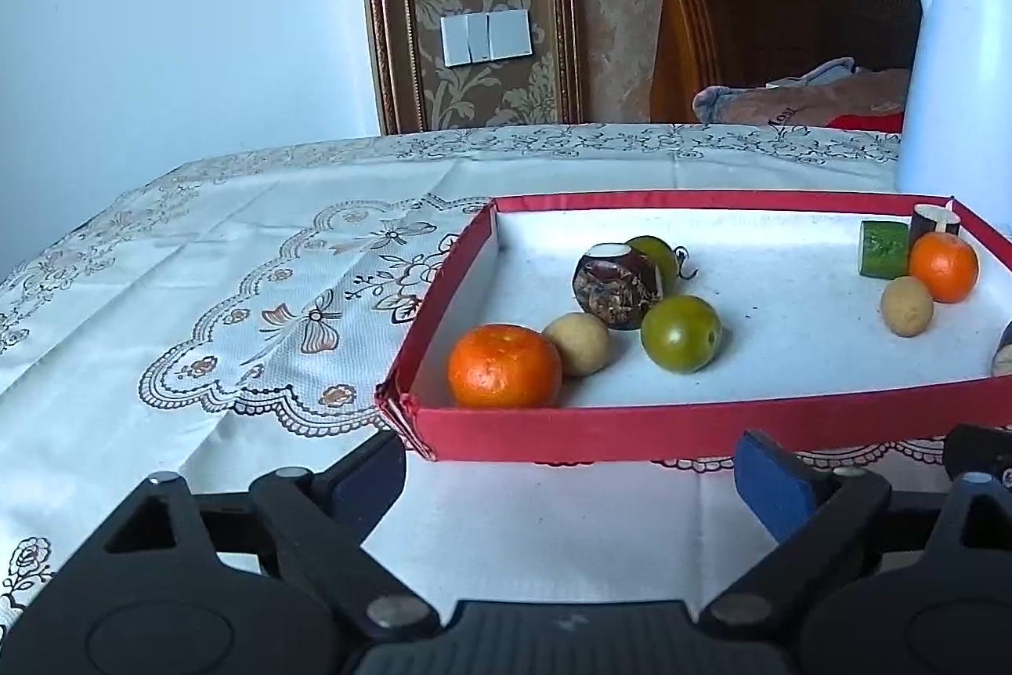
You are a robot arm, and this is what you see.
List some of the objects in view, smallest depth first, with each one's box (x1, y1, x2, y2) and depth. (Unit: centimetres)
1. green tomato: [640, 295, 723, 374]; 24.4 cm
2. beige longan: [542, 312, 613, 378]; 24.9 cm
3. beige longan: [880, 276, 934, 338]; 25.6 cm
4. dark brown chestnut: [573, 243, 663, 330]; 27.5 cm
5. green tomato: [627, 235, 680, 292]; 30.0 cm
6. green cucumber piece: [859, 220, 909, 280]; 30.1 cm
7. dark purple eggplant piece: [907, 204, 960, 253]; 31.0 cm
8. white light switch: [440, 14, 472, 67]; 96.5 cm
9. white light switch: [466, 13, 492, 62]; 96.5 cm
10. white light switch: [489, 9, 533, 60]; 101.0 cm

